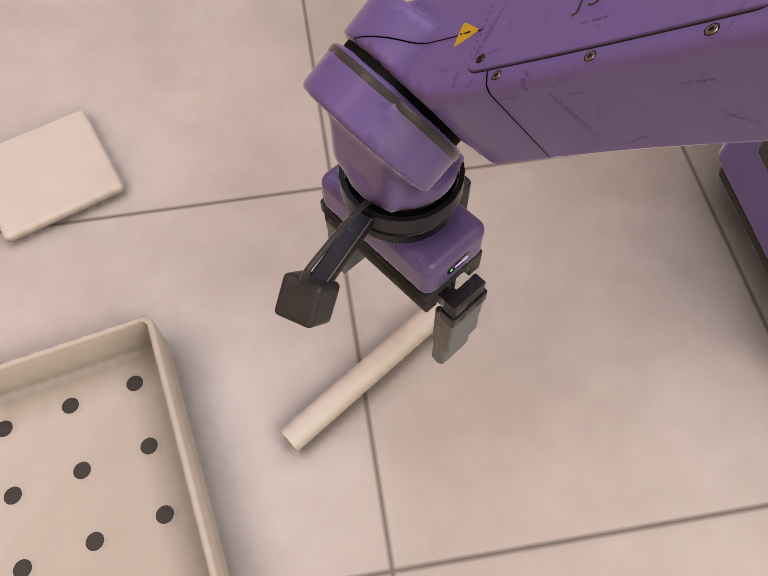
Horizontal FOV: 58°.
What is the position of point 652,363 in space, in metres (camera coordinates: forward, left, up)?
(0.597, -0.232, -0.065)

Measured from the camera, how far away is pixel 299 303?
355 millimetres

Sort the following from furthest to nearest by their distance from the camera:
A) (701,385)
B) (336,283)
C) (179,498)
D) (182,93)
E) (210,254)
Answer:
1. (182,93)
2. (210,254)
3. (701,385)
4. (179,498)
5. (336,283)

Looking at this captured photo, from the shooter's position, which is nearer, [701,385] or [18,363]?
[18,363]

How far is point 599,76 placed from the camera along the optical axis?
0.704ft

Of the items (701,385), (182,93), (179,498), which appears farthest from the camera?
(182,93)

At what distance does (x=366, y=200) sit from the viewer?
0.364 m

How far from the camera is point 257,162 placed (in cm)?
70.2

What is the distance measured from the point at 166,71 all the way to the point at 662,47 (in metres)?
0.672

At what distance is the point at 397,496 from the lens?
1.788ft

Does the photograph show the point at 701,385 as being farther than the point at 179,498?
Yes

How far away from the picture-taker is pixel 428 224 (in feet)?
1.221

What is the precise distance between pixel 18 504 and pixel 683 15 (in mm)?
562

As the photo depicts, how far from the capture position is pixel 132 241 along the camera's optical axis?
2.161ft

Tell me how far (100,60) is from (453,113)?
63.6cm

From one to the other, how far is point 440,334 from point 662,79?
0.273 metres

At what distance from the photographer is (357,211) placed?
1.175 feet

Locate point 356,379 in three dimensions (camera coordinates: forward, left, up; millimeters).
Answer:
(568, 23, -75)

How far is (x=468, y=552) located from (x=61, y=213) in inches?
18.97

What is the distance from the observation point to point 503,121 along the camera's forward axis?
26.0 cm

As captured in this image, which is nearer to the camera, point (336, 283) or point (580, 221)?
point (336, 283)

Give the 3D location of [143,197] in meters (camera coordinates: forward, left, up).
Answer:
(0.683, 0.237, 0.089)
